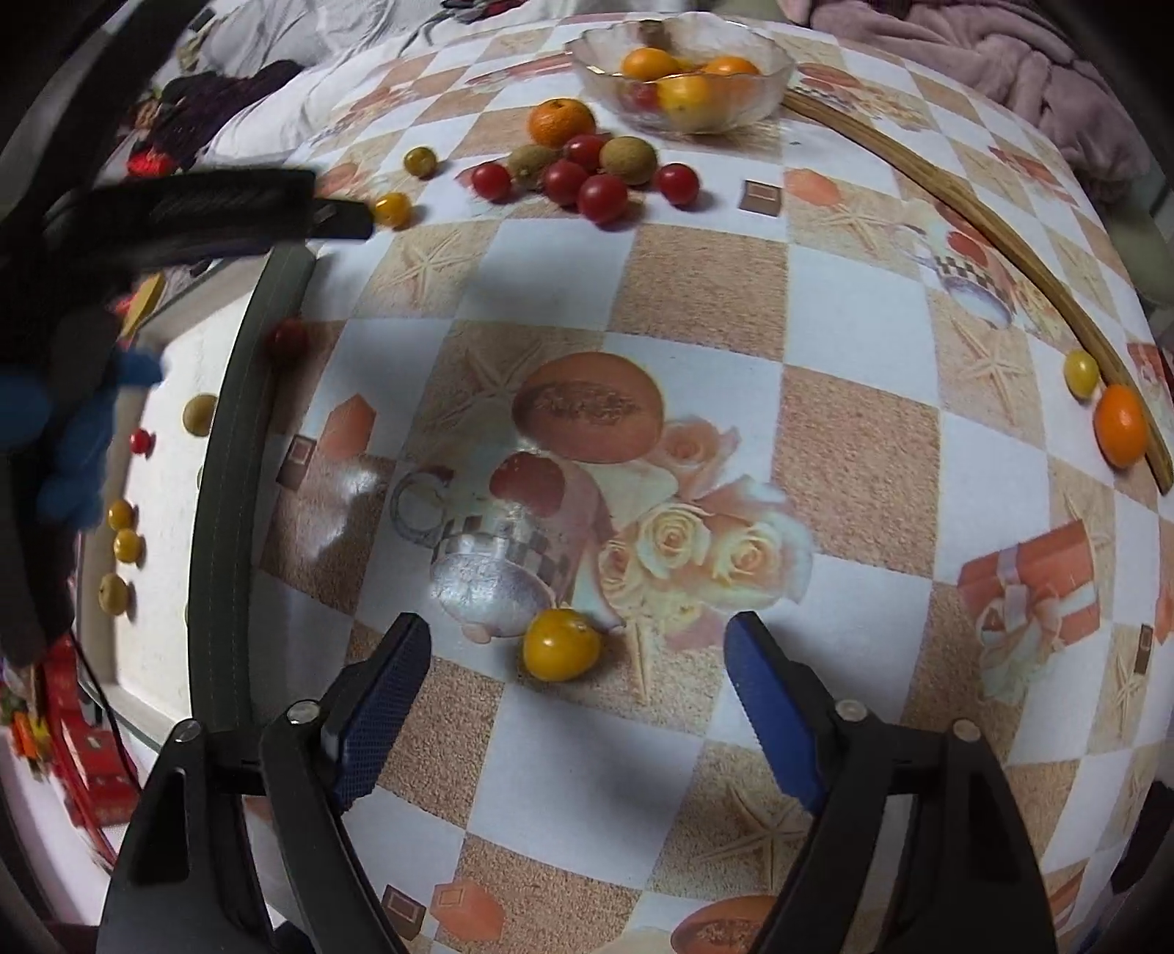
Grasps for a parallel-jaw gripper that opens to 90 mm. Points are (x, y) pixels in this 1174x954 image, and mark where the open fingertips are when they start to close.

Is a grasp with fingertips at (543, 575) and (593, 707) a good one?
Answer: Yes

